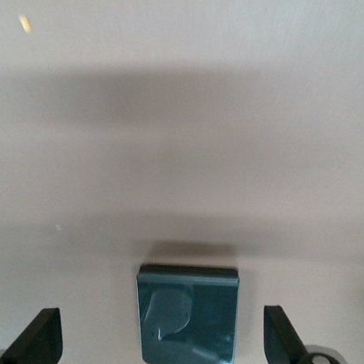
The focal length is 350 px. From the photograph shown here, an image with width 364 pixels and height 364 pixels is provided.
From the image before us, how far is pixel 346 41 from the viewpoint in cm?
18.5

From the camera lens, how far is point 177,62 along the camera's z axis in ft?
0.648

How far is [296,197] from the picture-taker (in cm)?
21.9

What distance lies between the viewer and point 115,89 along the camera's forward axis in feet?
0.677

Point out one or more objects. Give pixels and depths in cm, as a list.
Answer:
- phone (187,318): 24.4 cm

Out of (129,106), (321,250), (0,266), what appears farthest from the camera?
(0,266)

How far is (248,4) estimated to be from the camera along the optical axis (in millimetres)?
184

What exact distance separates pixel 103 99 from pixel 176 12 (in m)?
0.064

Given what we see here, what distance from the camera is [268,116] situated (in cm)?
20.3

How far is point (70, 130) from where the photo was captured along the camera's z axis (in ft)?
0.714

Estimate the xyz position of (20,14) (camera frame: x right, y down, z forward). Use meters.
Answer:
(-0.092, -0.095, 0.197)

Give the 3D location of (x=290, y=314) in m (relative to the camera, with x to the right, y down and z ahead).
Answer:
(0.080, 0.098, 0.251)

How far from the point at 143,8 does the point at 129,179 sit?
0.332 feet

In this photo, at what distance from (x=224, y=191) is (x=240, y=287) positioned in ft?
0.249

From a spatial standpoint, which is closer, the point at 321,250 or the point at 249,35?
the point at 249,35

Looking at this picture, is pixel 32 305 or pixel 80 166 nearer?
pixel 80 166

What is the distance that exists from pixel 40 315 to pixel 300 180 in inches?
6.37

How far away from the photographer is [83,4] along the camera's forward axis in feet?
0.628
